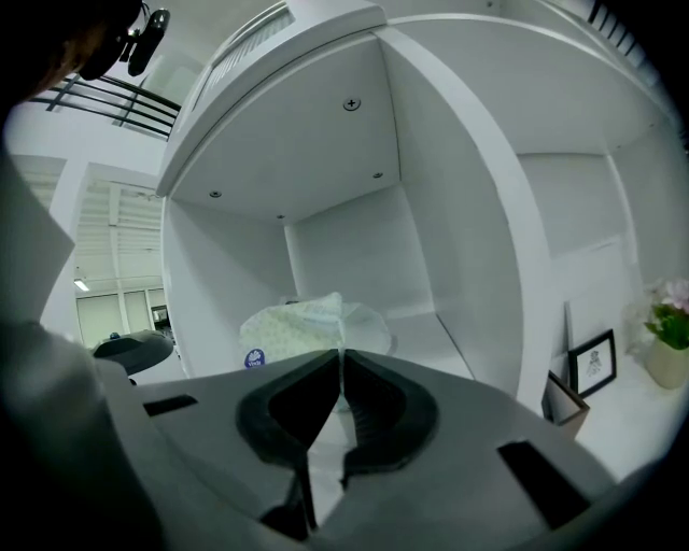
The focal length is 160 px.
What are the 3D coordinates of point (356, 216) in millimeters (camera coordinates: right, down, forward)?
(21, -104, 290)

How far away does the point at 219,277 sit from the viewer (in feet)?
0.605

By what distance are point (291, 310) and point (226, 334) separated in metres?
0.125

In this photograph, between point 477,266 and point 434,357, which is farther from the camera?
point 434,357

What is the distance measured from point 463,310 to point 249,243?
29.2 cm

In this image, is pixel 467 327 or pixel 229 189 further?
pixel 229 189

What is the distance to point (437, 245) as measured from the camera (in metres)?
0.147

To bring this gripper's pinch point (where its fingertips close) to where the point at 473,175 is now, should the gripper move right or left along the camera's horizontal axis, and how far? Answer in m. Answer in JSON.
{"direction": "right", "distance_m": 0.057}

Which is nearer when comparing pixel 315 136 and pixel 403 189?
pixel 315 136

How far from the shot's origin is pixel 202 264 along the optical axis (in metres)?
0.165

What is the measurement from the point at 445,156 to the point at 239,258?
0.266m

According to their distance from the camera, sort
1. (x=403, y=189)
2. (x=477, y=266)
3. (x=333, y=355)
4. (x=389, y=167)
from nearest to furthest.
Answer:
(x=477, y=266)
(x=333, y=355)
(x=389, y=167)
(x=403, y=189)

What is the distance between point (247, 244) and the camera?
0.238 metres

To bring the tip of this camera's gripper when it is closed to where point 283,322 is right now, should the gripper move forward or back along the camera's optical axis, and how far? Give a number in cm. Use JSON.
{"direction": "forward", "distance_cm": 2.6}

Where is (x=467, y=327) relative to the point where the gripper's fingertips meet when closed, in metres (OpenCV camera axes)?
(0.096, -0.013, -0.008)

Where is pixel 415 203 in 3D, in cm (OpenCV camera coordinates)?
(9.2, -9.1, 19.5)

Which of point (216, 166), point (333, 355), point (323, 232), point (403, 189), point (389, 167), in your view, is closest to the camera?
point (333, 355)

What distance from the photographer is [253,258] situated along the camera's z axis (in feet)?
0.809

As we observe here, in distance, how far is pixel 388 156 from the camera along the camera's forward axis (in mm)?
179

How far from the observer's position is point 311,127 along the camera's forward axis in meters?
0.118

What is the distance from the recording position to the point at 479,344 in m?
0.078

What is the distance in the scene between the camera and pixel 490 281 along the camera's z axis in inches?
2.30

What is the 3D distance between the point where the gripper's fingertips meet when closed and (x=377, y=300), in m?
0.192

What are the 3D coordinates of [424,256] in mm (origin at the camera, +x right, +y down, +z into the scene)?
(130, -27, 250)

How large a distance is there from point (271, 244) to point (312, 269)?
0.310 ft

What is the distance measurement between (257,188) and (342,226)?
16.2 cm

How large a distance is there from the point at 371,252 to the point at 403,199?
107 millimetres
